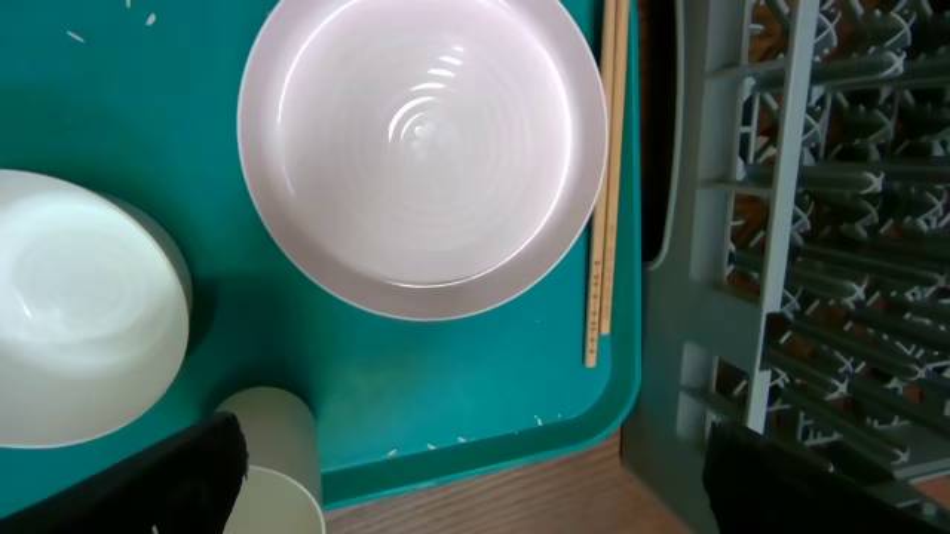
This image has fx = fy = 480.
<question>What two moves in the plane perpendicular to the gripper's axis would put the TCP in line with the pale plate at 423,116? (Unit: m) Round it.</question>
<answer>Move 0.03 m to the left and 0.03 m up.</answer>
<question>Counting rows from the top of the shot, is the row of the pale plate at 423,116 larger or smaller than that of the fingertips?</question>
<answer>The row number is smaller for the pale plate at 423,116.</answer>
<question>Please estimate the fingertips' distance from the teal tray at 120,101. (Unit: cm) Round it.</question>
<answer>Around 24 cm, I'd say.</answer>
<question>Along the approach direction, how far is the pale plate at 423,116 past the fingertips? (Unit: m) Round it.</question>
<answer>0.19 m forward.</answer>
